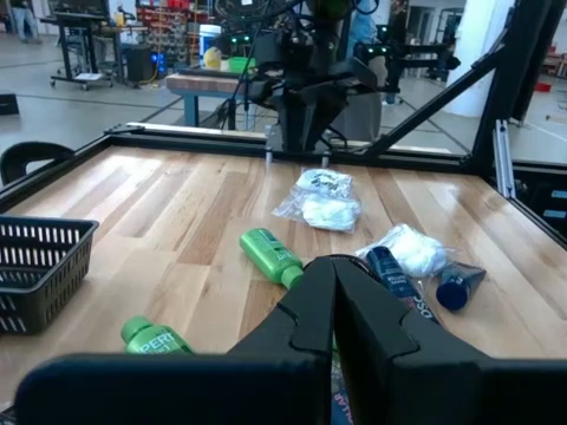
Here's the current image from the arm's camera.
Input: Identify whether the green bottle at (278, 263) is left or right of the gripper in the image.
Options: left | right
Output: left
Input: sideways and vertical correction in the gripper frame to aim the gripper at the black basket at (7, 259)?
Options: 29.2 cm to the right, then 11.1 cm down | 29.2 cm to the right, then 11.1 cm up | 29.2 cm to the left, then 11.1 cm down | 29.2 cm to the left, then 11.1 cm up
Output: 29.2 cm to the left, then 11.1 cm down
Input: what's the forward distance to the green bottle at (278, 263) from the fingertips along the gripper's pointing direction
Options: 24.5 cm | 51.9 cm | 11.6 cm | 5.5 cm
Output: 24.5 cm
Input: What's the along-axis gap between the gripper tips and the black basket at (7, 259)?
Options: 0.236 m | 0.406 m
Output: 0.236 m
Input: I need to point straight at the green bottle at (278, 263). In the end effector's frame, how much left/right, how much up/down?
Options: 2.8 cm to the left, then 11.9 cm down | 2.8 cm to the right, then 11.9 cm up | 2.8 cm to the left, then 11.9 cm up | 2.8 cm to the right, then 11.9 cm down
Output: 2.8 cm to the left, then 11.9 cm down
